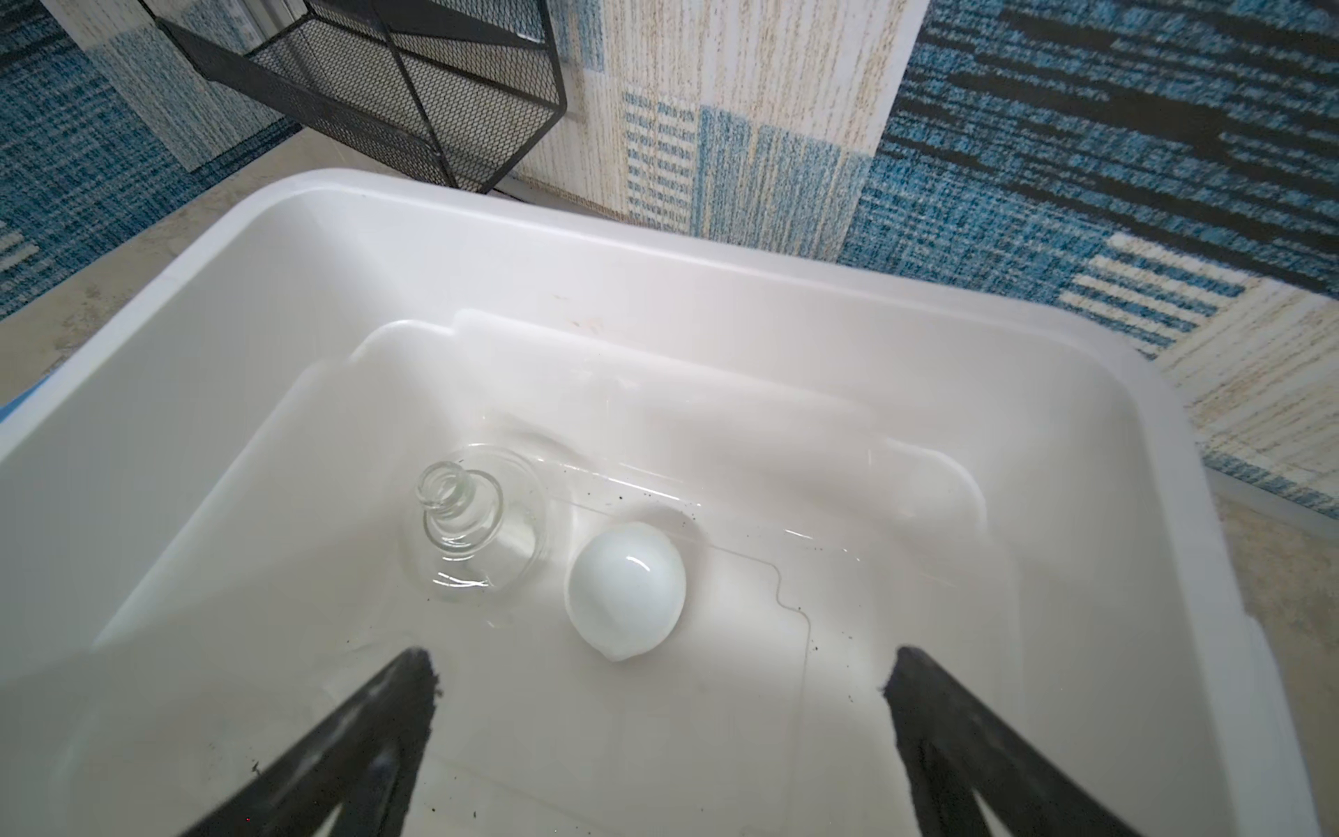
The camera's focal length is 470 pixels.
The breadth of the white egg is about 2.7 inches.
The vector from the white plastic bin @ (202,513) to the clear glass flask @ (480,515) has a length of 4.0 inches.
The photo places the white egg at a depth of 10.6 inches.
